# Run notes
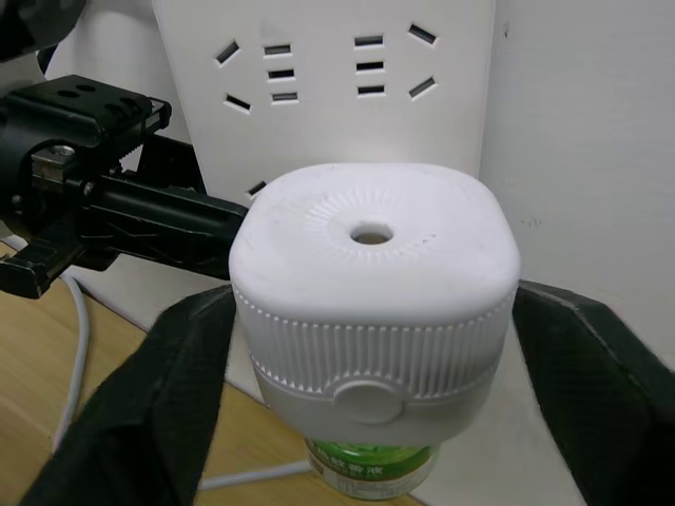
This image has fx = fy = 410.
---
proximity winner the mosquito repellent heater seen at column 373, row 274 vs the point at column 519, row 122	The mosquito repellent heater seen at column 373, row 274
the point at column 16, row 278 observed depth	4.3 inches
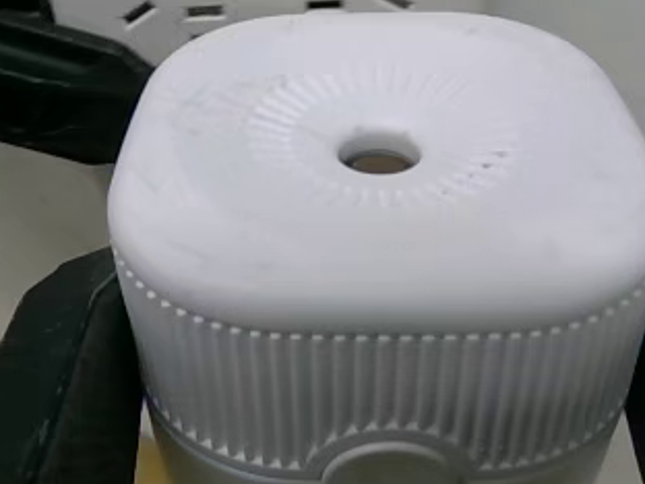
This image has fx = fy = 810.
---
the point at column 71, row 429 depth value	2.7 inches
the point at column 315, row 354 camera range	2.8 inches
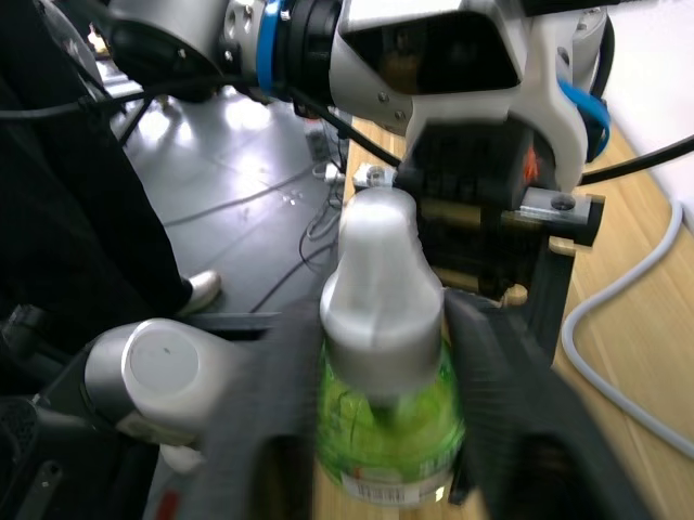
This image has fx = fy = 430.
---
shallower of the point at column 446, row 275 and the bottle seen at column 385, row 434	The bottle seen at column 385, row 434
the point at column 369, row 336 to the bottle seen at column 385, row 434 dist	1.1 inches
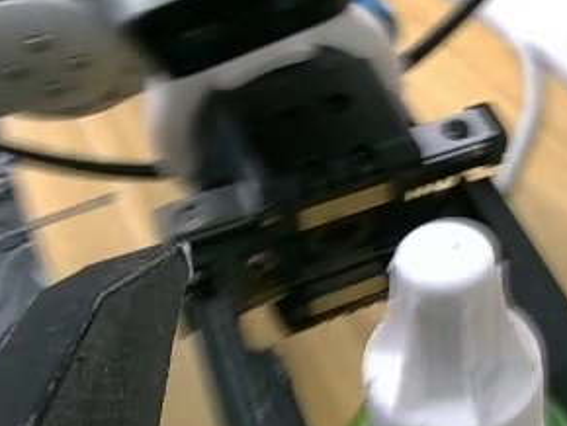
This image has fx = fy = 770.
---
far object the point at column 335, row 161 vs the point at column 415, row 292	The point at column 335, row 161
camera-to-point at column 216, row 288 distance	6.2 inches
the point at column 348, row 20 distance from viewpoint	6.5 inches
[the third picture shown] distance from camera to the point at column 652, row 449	9.9 inches
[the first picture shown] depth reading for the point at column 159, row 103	5.9 inches
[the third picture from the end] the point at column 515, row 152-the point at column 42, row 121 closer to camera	The point at column 515, row 152
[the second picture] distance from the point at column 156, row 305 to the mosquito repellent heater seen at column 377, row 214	0.9 inches
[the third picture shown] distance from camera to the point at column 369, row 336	3.2 inches
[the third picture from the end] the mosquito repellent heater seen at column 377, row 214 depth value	3.0 inches
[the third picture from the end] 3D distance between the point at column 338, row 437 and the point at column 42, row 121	4.1 inches
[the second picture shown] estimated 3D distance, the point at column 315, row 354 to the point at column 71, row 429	0.8 inches
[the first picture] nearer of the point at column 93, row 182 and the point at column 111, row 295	The point at column 93, row 182
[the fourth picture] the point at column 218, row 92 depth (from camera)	6.5 inches
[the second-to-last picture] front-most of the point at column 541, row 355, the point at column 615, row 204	The point at column 541, row 355
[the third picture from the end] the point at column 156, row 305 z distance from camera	3.0 inches
